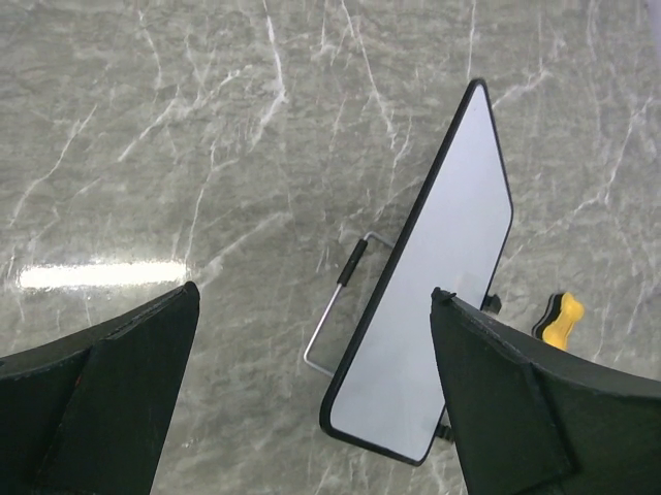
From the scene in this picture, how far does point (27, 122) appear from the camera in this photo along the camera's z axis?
35.2cm

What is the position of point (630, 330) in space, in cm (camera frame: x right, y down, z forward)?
(40.1, 10.7, 53.2)

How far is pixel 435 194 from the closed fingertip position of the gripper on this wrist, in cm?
17.7

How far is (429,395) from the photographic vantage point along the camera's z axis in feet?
1.19

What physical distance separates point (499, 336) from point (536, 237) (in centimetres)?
46.6

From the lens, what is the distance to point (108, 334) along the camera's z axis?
93 mm

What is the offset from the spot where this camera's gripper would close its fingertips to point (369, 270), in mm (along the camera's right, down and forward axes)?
(48, 4, 279)

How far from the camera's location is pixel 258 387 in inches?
14.77

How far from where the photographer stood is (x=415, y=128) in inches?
18.82

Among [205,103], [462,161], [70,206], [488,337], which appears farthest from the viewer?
[205,103]

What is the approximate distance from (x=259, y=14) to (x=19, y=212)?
1.019 ft

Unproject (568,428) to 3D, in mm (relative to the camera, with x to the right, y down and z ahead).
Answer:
(39, 29, 66)

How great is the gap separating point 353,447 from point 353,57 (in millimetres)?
424

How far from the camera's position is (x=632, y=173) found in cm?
58.5

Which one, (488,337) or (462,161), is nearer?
(488,337)

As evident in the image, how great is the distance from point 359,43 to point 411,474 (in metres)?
0.48

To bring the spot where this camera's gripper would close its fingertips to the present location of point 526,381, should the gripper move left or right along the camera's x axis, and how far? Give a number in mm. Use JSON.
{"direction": "right", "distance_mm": 45}

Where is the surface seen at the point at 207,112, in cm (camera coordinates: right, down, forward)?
(-12.2, -13.8, 40.3)

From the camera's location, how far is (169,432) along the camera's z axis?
346 mm

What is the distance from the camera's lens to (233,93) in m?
0.41

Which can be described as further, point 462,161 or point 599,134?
point 599,134

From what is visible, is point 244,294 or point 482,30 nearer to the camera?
point 244,294

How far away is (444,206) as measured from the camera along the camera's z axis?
0.31 meters

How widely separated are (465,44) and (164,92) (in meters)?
0.38

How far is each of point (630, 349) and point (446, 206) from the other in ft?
1.33

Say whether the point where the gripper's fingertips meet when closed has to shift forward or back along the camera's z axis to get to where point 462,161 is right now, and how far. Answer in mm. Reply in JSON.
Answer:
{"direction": "forward", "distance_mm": 174}

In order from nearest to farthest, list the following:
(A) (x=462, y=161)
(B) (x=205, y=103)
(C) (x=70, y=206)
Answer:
(A) (x=462, y=161) < (C) (x=70, y=206) < (B) (x=205, y=103)
